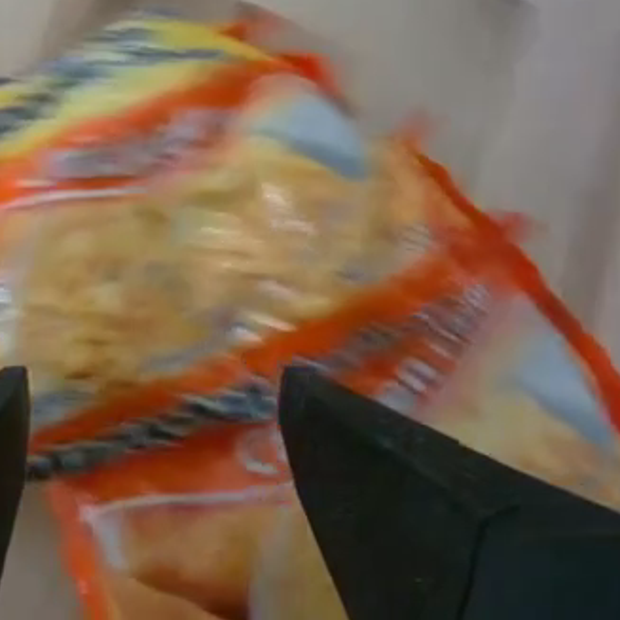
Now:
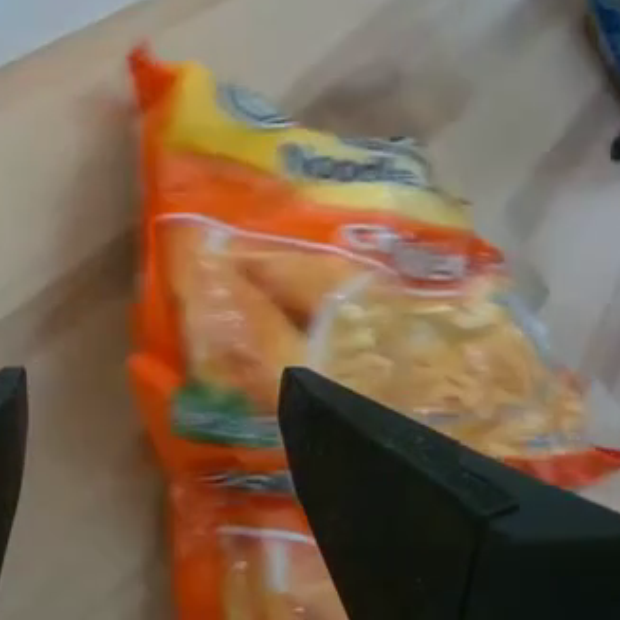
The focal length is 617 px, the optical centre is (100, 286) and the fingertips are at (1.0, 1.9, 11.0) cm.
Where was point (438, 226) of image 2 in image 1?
[156, 98]
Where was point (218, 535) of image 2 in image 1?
[88, 521]
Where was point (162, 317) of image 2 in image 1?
out of view
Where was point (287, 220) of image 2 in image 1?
out of view
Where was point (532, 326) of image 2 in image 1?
[331, 130]
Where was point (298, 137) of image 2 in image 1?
out of view
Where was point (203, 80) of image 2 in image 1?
out of view
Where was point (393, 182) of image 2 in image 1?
[81, 88]
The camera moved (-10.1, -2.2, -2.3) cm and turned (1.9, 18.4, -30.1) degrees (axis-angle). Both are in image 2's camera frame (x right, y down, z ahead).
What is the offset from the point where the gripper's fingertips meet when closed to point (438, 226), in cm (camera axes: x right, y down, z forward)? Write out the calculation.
Match in image 1: (156, 98)
Lens distortion: small
Without the rotation = (156, 98) rotated by (-1.9, -18.4, 30.1) degrees = (47, 122)
Disparity in x = 47 − 438 = -391 px
Pixels from centre = 47 − 100 = -53 px
Depth = (focal length × move right − pixels from centre × move ahead) ÷ disparity = (617 × (-10.1) − (-53) × (-2.3)) ÷ (-391) = (-6231.7 − 121.9) ÷ (-391) = -6353.6 ÷ (-391) = 16.2 cm
Right of the camera = (x − centre x) × depth ÷ focal length = (438 − 100) × 16.2 ÷ 617 = 8.9 cm
Down from the camera = (y − centre y) × depth ÷ focal length = (226 − 286) × 16.2 ÷ 617 = -1.6 cm
Offset = (right, down, depth) − fingertips = (8.9, -1.6, 16.2) − (1.0, 1.9, 11.0) = (7.9, -3.5, 5.2) cm
Between the fingers? no
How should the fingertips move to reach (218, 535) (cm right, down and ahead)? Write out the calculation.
Match in image 1: (88, 521)
Lens distortion: small
Without the rotation = (88, 521) rotated by (-1.9, -18.4, 30.1) degrees = (-250, 471)
Disparity in x = -250 − 218 = -468 px
Pixels from centre = -250 − 100 = -350 px
Depth = (focal length × move right − pixels from centre × move ahead) ÷ disparity = (617 × (-10.1) − (-350) × (-2.3)) ÷ (-468) = (-6231.7 − 805) ÷ (-468) = -7036.7 ÷ (-468) = 15.0 cm
Right of the camera = (x − centre x) × depth ÷ focal length = (218 − 100) × 15.0 ÷ 617 = 2.9 cm
Down from the camera = (y − centre y) × depth ÷ focal length = (535 − 286) × 15.0 ÷ 617 = 6.1 cm
Offset = (right, down, depth) − fingertips = (2.9, 6.1, 15.0) − (1.0, 1.9, 11.0) = (1.9, 4.2, 4.0) cm
Between the fingers? no
